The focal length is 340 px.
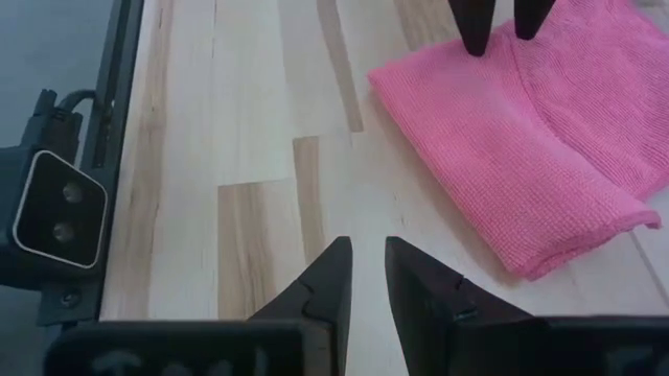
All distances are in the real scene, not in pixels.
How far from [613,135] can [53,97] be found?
0.316m

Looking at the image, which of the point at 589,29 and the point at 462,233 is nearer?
the point at 462,233

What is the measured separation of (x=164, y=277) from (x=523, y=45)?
27.0 centimetres

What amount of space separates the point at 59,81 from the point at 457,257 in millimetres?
265

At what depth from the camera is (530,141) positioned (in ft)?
0.600

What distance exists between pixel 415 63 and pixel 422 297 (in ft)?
0.613

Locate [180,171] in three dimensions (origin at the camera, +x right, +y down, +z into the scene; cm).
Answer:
(-8.8, -1.0, 19.1)

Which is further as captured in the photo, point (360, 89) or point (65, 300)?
point (360, 89)

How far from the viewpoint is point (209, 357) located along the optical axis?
0.119 feet

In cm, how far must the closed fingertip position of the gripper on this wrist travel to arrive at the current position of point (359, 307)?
6.5

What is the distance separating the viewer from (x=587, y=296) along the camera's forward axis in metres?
0.167

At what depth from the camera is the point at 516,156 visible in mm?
181

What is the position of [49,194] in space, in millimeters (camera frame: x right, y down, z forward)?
(-116, 2, 136)

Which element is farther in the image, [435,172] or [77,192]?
[435,172]

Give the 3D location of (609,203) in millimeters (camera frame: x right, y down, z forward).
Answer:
(124, 6, 153)

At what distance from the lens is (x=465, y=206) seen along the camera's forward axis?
0.587 feet

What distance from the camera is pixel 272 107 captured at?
0.213m

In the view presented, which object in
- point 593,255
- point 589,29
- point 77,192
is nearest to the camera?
point 77,192

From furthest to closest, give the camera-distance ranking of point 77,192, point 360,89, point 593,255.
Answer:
point 360,89 > point 593,255 > point 77,192

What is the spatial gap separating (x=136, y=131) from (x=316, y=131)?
4.24 inches

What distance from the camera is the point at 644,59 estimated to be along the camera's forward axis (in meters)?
0.241

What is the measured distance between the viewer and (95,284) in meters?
0.161

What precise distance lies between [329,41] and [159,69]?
11.6 centimetres

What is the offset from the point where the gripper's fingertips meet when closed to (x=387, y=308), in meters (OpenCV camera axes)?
(0.014, 0.038, 0.053)

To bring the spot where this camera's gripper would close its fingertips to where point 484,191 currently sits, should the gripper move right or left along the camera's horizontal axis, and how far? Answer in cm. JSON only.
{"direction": "right", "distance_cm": 6.7}

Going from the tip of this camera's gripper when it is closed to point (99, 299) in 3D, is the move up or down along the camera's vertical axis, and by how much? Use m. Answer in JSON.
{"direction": "down", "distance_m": 0.033}

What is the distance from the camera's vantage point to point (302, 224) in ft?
0.591
